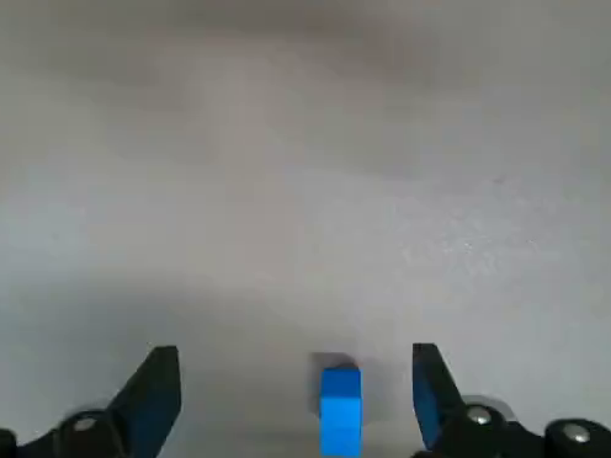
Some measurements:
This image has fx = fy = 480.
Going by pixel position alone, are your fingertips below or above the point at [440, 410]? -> above
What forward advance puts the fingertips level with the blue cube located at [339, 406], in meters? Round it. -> roughly 0.06 meters
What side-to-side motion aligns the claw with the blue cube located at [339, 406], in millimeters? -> right: 15 millimeters
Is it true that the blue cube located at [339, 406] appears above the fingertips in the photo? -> no
